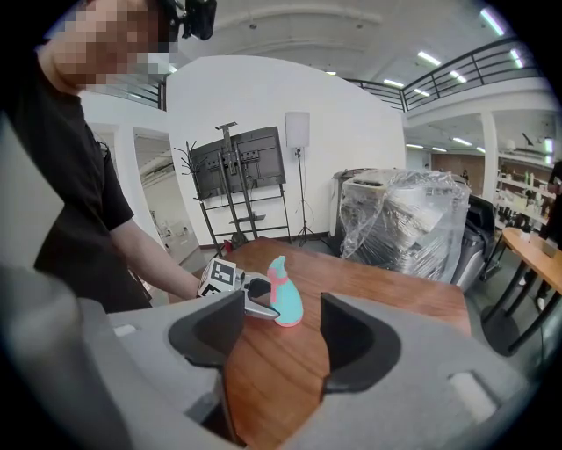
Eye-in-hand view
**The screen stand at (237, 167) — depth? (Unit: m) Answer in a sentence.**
Along the camera's viewing axis, the screen stand at (237, 167) is 1.39 meters out.

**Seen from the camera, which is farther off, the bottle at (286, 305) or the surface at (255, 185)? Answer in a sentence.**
Between the surface at (255, 185) and the bottle at (286, 305), the one that lies farther from the camera is the surface at (255, 185).

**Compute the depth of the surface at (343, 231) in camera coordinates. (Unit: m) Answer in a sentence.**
The camera is separated from the surface at (343, 231) by 0.77 meters.

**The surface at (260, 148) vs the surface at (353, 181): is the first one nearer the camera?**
No.

